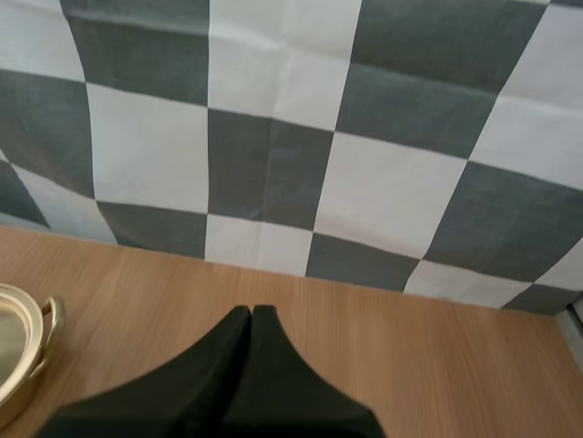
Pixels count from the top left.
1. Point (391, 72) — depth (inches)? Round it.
Approximately 14 inches.
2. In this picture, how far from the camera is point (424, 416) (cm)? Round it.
Approximately 42 centimetres.
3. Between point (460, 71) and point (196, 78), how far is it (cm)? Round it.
Approximately 28 centimetres.
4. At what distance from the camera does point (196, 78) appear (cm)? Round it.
Approximately 40 centimetres.
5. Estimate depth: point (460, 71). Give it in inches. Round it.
Approximately 14 inches.
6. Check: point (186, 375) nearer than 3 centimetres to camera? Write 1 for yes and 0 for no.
0
